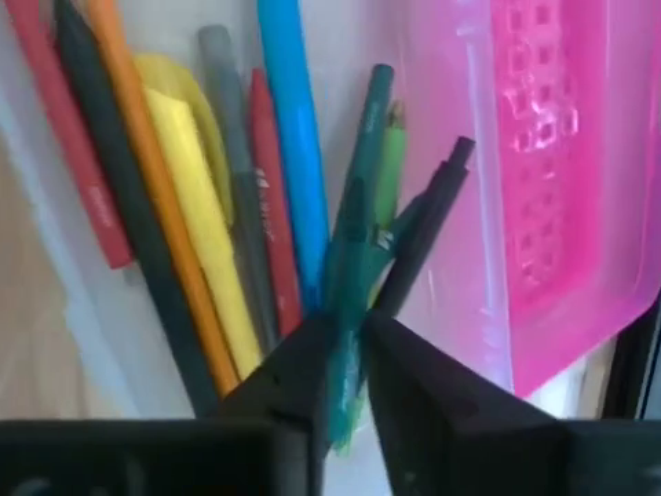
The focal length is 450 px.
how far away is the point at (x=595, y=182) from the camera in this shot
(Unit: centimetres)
24.9 centimetres

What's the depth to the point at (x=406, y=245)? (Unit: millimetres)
157 millimetres

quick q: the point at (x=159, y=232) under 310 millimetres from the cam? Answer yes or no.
yes

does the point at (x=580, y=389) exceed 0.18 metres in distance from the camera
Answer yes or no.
yes

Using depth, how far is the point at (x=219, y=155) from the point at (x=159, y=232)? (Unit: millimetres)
29 millimetres

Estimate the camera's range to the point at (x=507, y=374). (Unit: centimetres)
18.6 centimetres

